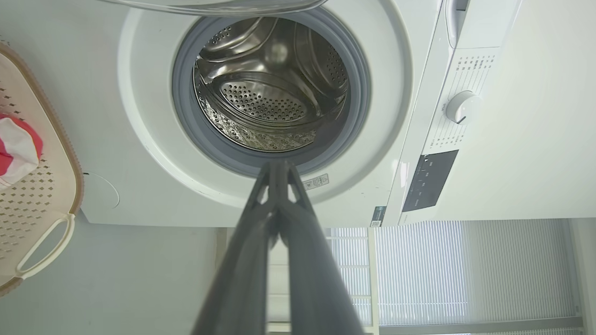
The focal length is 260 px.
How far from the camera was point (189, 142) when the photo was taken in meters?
0.498

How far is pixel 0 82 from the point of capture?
330mm

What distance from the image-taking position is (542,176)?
1.949 ft

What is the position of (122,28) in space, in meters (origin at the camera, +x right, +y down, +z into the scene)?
(-0.262, -0.206, 0.360)

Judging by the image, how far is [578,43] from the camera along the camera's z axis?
1.346ft

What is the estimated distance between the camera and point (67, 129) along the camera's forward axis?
461mm

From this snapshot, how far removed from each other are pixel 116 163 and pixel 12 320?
0.351 metres

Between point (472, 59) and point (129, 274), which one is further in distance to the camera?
point (129, 274)

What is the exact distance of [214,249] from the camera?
5.425 ft

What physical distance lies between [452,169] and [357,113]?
258 mm

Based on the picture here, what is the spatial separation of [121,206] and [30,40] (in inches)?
14.17

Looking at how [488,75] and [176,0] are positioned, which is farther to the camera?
[488,75]

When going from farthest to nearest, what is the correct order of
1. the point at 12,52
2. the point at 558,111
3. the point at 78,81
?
the point at 558,111
the point at 78,81
the point at 12,52

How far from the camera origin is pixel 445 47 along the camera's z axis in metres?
0.389

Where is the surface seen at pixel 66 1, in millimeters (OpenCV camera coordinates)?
(-336, -240, 338)

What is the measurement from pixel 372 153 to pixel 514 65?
27.7 cm

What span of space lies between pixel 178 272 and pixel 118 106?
37.95 inches

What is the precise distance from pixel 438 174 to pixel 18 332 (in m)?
0.892

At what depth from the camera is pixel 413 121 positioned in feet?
1.515

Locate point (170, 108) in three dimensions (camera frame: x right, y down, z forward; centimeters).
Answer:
(-22.9, -10.6, 45.5)

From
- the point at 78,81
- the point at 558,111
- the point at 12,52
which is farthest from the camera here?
the point at 558,111

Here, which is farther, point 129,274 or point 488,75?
point 129,274

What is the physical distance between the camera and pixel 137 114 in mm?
454
